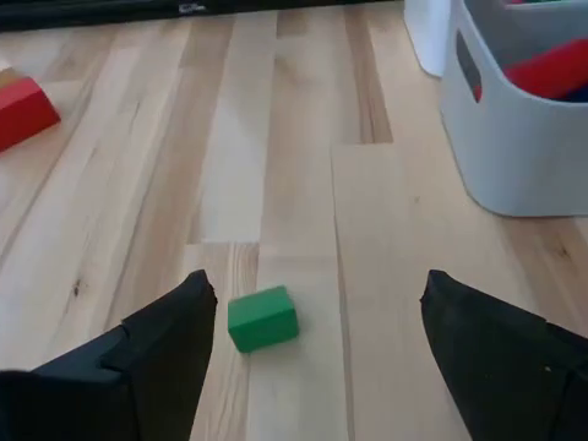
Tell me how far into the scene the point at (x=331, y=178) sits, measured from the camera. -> Maybe 25.9 cm.
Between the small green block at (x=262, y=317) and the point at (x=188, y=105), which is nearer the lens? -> The small green block at (x=262, y=317), by the look of it.
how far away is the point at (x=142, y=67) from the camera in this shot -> I'd estimate 36.2 cm.
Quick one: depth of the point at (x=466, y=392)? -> The camera is 8.6 cm from the point at (x=466, y=392).
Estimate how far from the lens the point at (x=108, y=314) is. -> The point at (x=108, y=314) sits about 20.7 cm away.
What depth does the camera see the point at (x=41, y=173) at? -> Roughly 28.1 cm.
